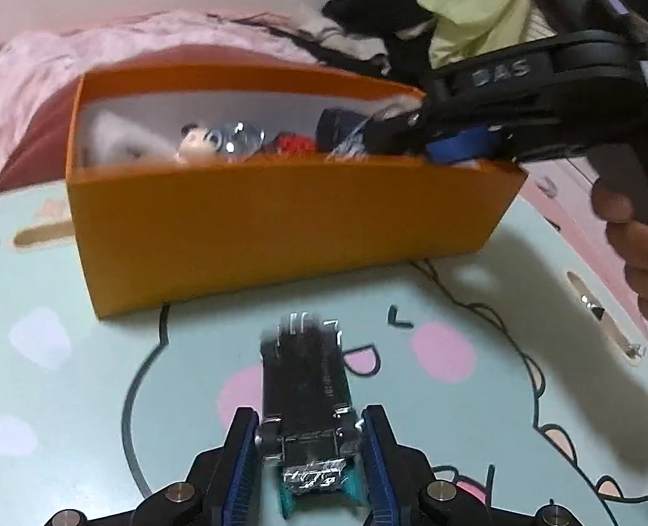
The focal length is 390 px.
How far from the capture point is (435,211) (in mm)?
190

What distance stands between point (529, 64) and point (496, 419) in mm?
150

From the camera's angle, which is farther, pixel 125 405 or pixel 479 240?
pixel 479 240

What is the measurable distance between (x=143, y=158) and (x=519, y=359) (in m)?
0.228

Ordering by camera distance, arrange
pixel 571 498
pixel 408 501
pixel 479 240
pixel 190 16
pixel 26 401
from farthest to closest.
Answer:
pixel 190 16, pixel 479 240, pixel 571 498, pixel 26 401, pixel 408 501

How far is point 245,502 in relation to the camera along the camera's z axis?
0.085 meters

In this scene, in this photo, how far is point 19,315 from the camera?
0.130 meters

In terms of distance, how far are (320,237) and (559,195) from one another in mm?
934

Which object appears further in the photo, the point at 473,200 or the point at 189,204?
the point at 473,200

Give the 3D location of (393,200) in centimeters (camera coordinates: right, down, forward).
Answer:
(3.1, -2.8, 16.8)

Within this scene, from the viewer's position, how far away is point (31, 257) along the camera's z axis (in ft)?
0.506

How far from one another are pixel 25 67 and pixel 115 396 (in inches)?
24.68

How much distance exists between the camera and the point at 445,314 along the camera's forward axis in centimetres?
19.8

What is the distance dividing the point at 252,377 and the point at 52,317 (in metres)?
0.092

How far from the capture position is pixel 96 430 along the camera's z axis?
4.26 inches

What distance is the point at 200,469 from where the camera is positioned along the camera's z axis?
8.3 centimetres

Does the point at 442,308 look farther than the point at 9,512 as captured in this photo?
Yes

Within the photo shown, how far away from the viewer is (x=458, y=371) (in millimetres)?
171

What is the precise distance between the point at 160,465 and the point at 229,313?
0.237 feet

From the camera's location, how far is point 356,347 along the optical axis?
166 millimetres

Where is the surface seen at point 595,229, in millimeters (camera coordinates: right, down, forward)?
(650, -105, 766)

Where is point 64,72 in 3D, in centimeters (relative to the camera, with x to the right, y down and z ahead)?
(-37.6, -30.2, 43.0)

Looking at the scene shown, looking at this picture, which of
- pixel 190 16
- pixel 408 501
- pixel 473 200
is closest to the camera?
pixel 408 501
